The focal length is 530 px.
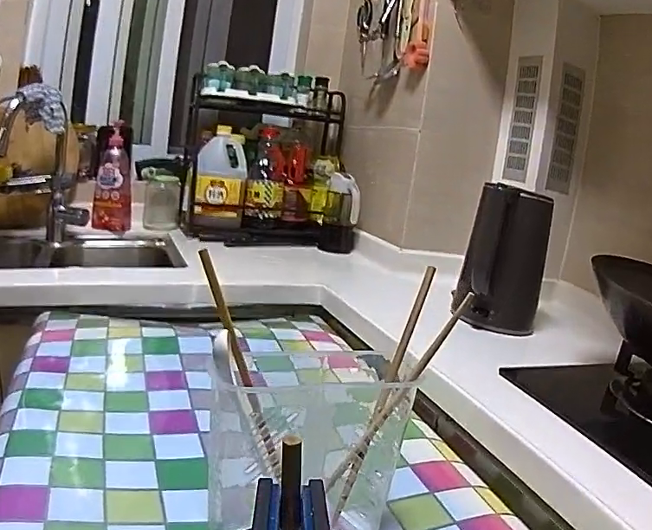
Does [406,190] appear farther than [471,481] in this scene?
Yes

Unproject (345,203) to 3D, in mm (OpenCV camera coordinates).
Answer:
(49, -149, 1294)

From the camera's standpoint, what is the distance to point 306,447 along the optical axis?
0.36 m

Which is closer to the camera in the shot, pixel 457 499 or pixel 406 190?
pixel 457 499

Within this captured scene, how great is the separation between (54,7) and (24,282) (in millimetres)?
947

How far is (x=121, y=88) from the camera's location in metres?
1.38

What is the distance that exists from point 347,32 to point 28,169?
3.065 feet

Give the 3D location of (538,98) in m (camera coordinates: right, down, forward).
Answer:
(0.466, -0.383, 1.079)

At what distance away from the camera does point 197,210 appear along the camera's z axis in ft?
4.13

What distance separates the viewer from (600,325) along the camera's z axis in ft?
3.37

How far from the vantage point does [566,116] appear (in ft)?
3.53

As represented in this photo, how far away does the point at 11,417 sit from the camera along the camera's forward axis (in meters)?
0.48

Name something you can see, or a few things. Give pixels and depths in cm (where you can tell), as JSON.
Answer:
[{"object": "checkered table", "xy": [84, 526], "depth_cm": 35.2}, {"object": "cups", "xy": [309, 456]}]

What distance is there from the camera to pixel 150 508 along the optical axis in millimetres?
393

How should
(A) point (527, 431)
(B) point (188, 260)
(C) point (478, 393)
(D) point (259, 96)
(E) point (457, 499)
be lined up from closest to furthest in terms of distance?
(E) point (457, 499) → (A) point (527, 431) → (C) point (478, 393) → (B) point (188, 260) → (D) point (259, 96)

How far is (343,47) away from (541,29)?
1.993 feet

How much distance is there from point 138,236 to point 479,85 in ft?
2.94

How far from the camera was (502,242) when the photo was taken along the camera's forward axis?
0.83 meters
